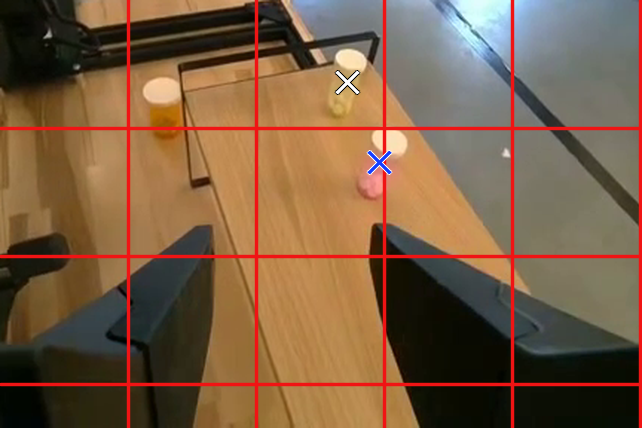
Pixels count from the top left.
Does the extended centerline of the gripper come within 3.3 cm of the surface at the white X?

Nope.

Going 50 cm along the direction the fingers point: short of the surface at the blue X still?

Nope.

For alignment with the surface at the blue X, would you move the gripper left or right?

Right.

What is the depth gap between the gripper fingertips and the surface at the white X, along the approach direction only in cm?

Approx. 32.2 cm.

